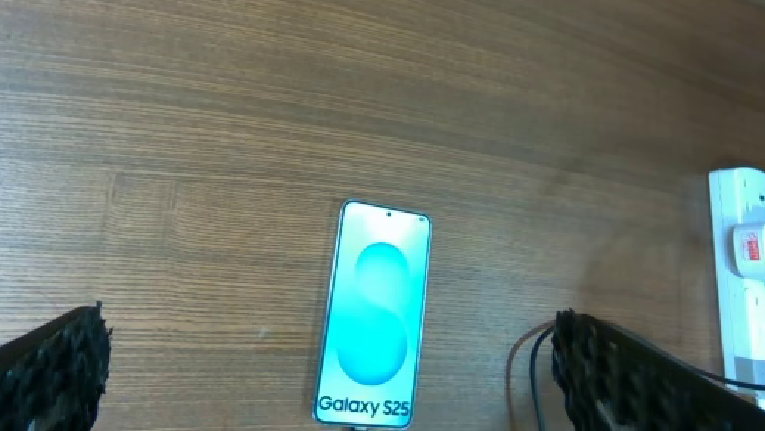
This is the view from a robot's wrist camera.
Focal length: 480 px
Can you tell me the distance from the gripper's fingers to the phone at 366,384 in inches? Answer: 9.7 inches.
